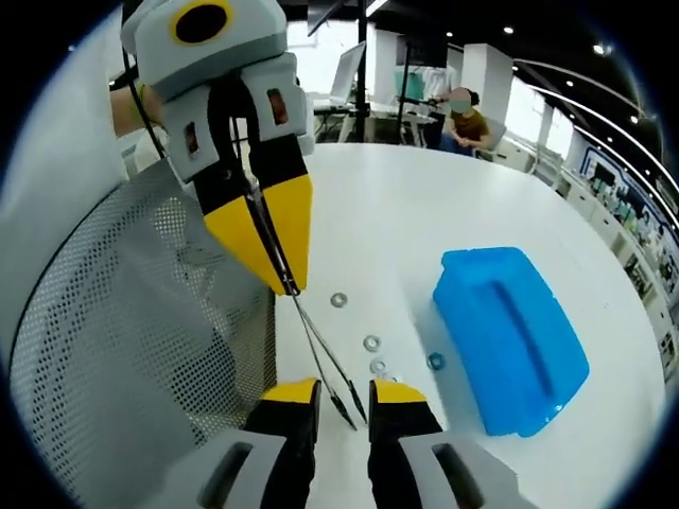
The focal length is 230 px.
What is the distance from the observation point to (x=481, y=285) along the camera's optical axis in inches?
8.62

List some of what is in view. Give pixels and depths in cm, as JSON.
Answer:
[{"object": "white table", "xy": [423, 213], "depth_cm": 32.6}]

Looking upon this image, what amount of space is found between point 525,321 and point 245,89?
0.31 meters

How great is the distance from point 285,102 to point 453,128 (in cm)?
218.8

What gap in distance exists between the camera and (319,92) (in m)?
2.88

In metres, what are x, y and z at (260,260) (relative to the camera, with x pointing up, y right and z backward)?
(0.004, -0.033, -0.086)

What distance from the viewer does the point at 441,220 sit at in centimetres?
31.7

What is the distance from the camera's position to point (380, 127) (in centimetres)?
220.3

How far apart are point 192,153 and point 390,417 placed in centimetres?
14.0

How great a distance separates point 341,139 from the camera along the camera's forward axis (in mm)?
1861

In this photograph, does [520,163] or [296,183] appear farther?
[520,163]

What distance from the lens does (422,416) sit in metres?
0.07

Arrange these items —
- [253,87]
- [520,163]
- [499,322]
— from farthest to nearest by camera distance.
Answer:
[520,163]
[499,322]
[253,87]

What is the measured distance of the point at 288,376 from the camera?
0.16m

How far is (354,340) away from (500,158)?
348.4 centimetres

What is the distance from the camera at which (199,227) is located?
0.17m

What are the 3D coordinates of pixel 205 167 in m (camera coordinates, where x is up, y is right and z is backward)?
(0.046, -0.061, -0.078)

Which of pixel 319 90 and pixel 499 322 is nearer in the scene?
pixel 499 322
